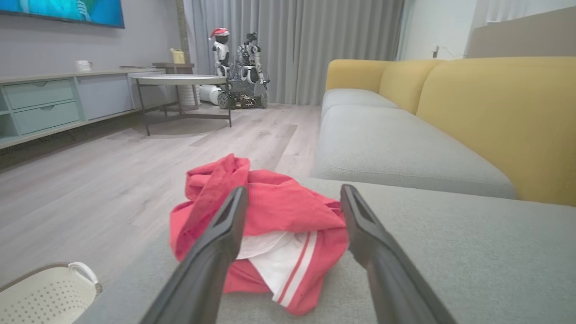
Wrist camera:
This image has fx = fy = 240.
How far back from the lens is the point at 200,97? -> Approximately 11.4 ft
Which one is closer up, the point at 73,11 or the point at 345,58? -> The point at 73,11
In this image, is the point at 244,29 over 20 ft away from the camera? -> No
Work out how far the point at 522,276 is from the camera's viewpoint. -> Approximately 0.8 ft
How far is the point at 97,108 from me, looking through this camera? -> Approximately 6.0 ft
